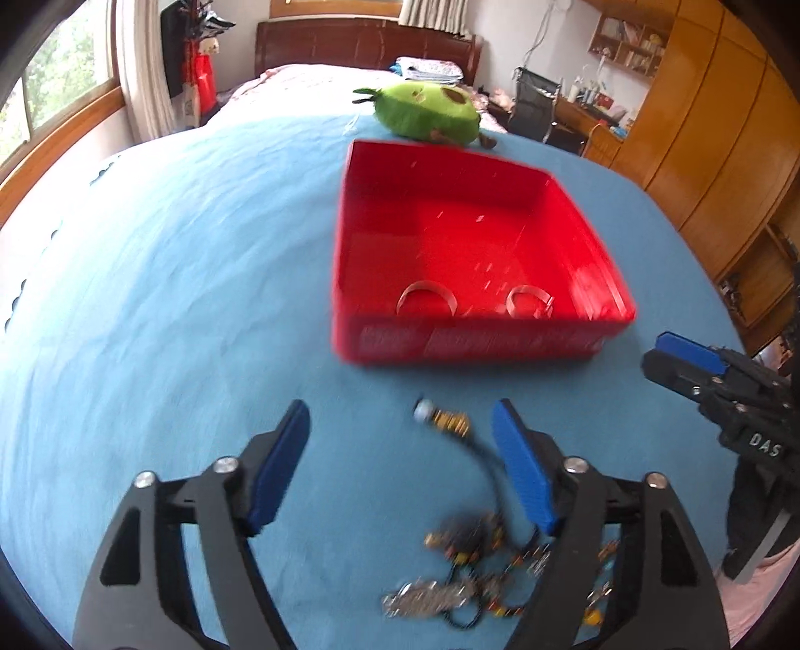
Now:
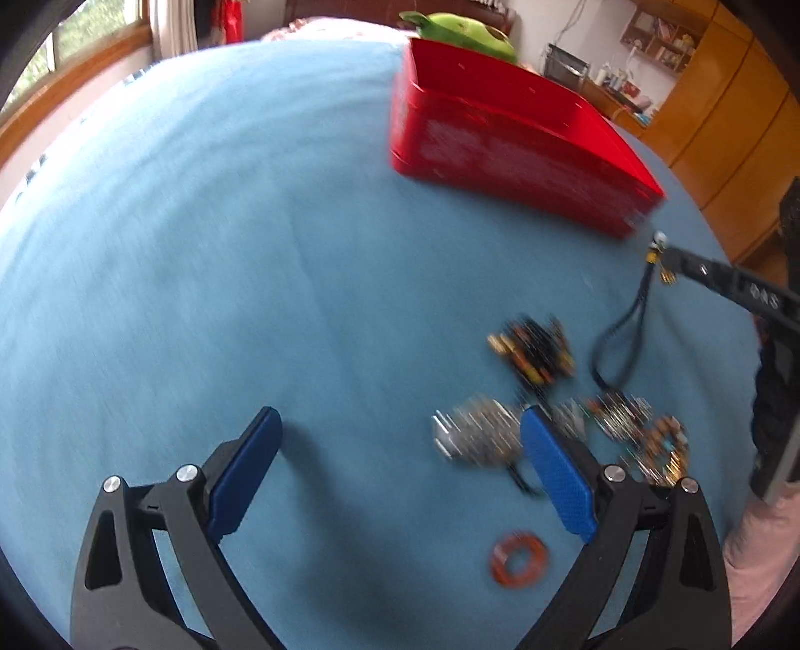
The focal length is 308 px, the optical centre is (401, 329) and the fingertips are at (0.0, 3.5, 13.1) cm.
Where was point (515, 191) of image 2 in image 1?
[462, 357]
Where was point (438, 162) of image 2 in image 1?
[378, 354]
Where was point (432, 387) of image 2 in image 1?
[377, 575]
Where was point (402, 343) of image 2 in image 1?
[352, 547]
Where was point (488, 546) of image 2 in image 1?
out of view
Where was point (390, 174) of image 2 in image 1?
[335, 367]
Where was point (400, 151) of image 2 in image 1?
[340, 350]
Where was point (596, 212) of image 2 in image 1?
[554, 351]
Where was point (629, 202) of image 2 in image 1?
[592, 335]
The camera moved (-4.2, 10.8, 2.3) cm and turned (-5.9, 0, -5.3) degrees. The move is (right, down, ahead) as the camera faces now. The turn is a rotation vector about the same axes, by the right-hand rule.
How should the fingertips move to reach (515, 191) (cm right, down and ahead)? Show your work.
Match in image 1: (462, 357)
Lens distortion: too large to triangulate
Depth by eye: about 20.7 cm
Right of the camera: about 8.7 cm
Down from the camera: about -10.6 cm
From the fingertips = (right, down, depth) - fingertips = (8.7, -10.6, 20.7) - (0.0, 3.5, 13.1) = (8.7, -14.1, 7.6) cm
If I closed now, would that point be between the fingertips? no
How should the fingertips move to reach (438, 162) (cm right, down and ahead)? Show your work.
Match in image 1: (378, 354)
Lens distortion: too large to triangulate
Depth by eye: about 18.9 cm
Right of the camera: about 2.5 cm
Down from the camera: about -11.5 cm
From the fingertips = (right, down, depth) - fingertips = (2.5, -11.5, 18.9) - (0.0, 3.5, 13.1) = (2.5, -15.0, 5.8) cm
If I closed now, would that point be between the fingertips? no
